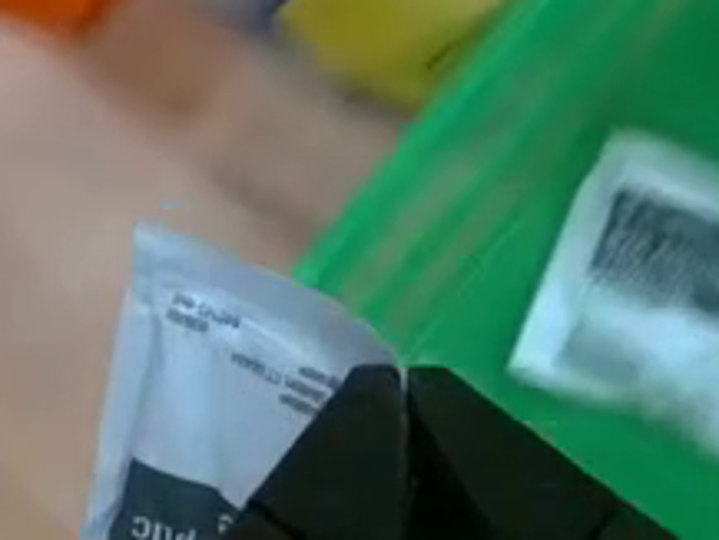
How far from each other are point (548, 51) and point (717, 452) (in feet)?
0.291

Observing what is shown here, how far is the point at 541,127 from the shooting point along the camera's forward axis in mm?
224

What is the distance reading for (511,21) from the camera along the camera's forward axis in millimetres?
190

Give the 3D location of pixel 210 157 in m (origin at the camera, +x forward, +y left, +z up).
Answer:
(0.275, 0.039, 0.029)

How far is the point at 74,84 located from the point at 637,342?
0.165 meters

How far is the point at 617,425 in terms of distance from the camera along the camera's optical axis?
229 millimetres

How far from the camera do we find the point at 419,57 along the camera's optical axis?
0.208 metres

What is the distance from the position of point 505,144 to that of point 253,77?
0.086 meters

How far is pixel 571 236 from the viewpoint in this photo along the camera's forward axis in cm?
23.1

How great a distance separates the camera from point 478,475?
8.0cm

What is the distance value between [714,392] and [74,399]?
0.505 feet

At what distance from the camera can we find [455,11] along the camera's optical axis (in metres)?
0.190

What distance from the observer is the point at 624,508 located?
0.075 meters

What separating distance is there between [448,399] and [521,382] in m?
0.143

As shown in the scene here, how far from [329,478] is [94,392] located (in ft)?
0.673

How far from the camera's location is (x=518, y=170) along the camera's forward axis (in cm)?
22.9

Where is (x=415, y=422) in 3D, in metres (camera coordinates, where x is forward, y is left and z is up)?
(0.091, -0.005, -0.013)

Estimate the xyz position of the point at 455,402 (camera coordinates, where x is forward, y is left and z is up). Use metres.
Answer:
(0.095, -0.008, -0.012)
